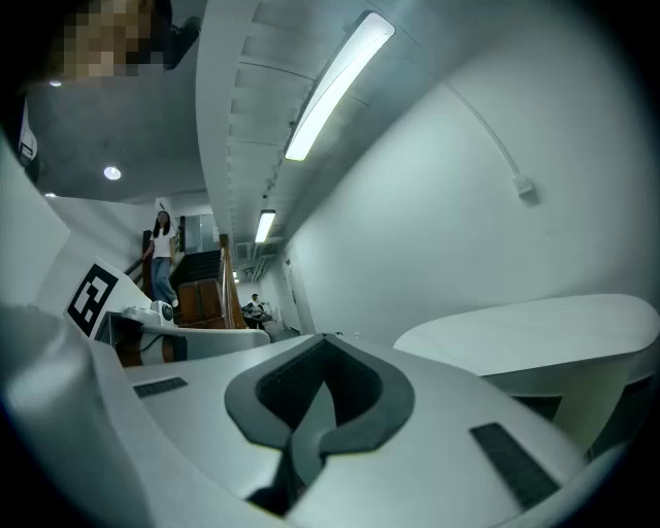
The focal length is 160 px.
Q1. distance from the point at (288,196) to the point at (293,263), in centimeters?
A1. 143.8

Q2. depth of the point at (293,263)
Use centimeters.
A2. 324.7

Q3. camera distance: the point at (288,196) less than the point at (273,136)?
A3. Nope.

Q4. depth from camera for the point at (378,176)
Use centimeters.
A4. 112.8

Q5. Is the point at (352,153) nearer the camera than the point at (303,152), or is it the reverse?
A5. point at (303,152)

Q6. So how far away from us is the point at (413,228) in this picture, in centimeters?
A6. 98.8

